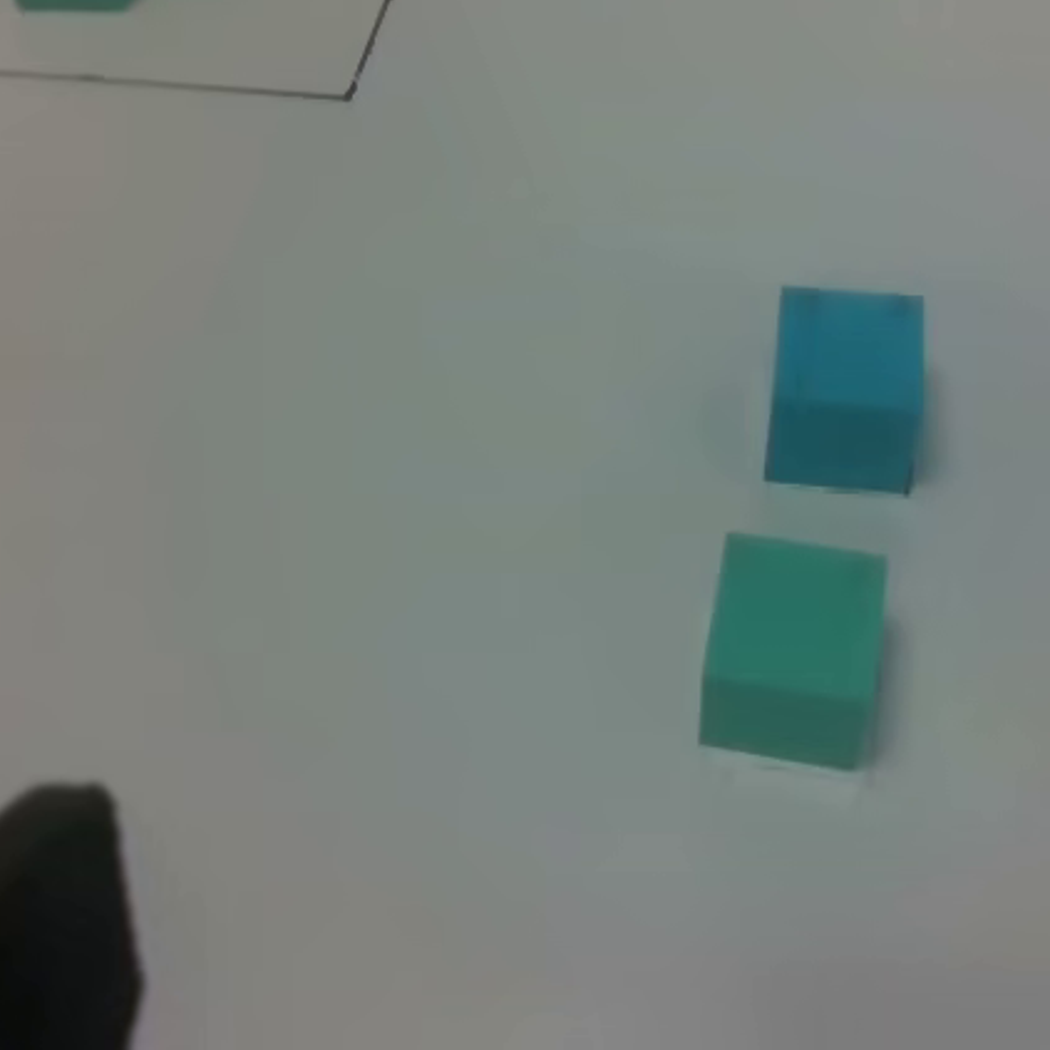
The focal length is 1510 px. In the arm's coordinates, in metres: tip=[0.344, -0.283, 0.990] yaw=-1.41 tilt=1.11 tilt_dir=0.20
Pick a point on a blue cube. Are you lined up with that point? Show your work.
Blue cube: at (847, 385)
Where the gripper would land if it went straight down: below the image
Error right in the image: about 0.063 m
Error up in the image: about 0.222 m
Image right, in the arm's axes = (cos(yaw), sin(yaw)) = (cos(-1.41), sin(-1.41)) = (0.160, -0.987)
Image up, in the arm's axes = (-sin(yaw), cos(yaw)) = (0.987, 0.160)
Move = error right * image right + error up * image up = 0.063 * (0.160, -0.987) + 0.222 * (0.987, 0.160) = (0.229, -0.027) m
New position = tip + move = (0.344, -0.283) + (0.229, -0.027) = (0.573, -0.310) m
Length of the move = sqrt(0.229^2 + (-0.027)^2) = 0.231 m
Lined up (within 0.02 m)? 0.231 >= 0.02, so no
